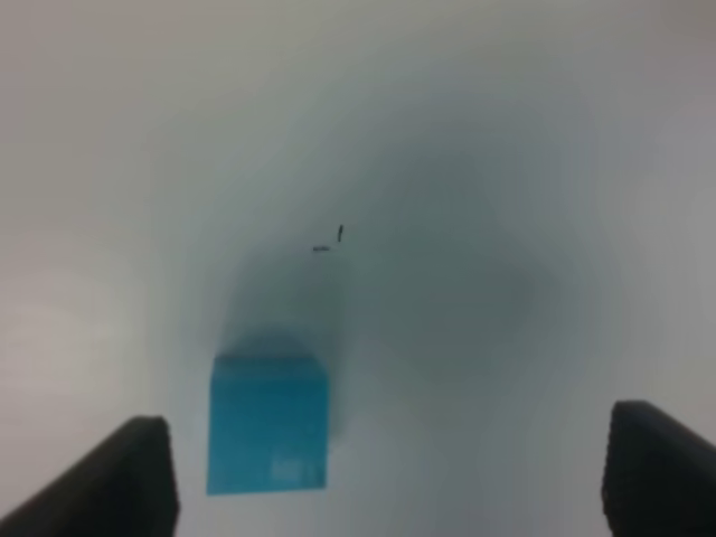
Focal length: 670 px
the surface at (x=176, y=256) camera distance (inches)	10.2
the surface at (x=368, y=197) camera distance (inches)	10.6
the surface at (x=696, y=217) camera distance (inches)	11.6
